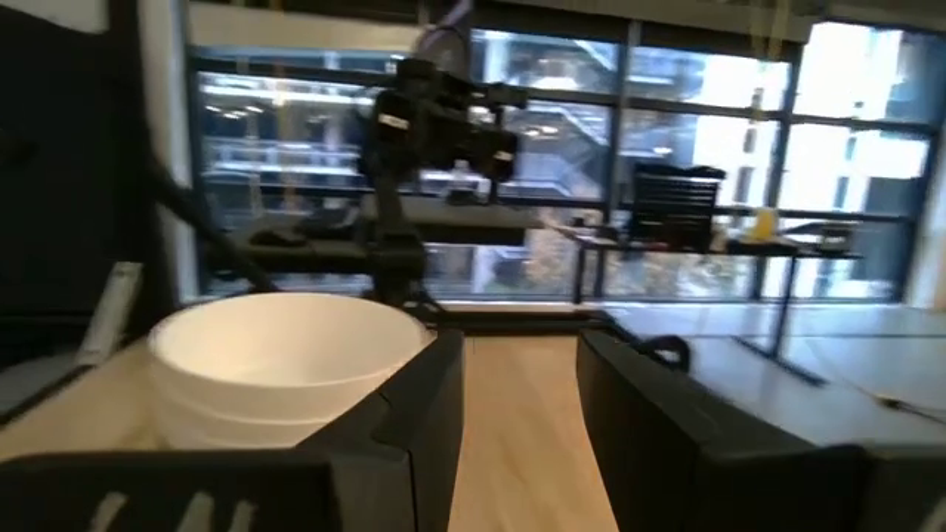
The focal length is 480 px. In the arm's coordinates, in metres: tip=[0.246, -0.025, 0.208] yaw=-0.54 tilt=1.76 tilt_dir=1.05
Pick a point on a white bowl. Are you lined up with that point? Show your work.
White bowl: pixel (271, 356)
Spot straight below the gripper: below the picture
Offset right in the picture ≈ -0.161 m
Offset up in the picture ≈ 0.234 m
Picture right, in the arm's axes = (cos(yaw), sin(yaw)) = (cos(-0.54), sin(-0.54)) = (0.858, -0.514)
Picture up, in the arm's axes = (-sin(yaw), cos(yaw)) = (0.514, 0.858)
Move = offset right × picture right + offset up × picture up = -0.161 × (0.858, -0.514) + 0.234 × (0.514, 0.858) = (-0.018, 0.284) m
New position = tip + move = (0.246, -0.025) + (-0.018, 0.284) = (0.228, 0.259) m
Length of the move = √((-0.018)² + 0.284²) = 0.285 m
Lined up (within 0.02 m)? 0.285 ≥ 0.02, so no
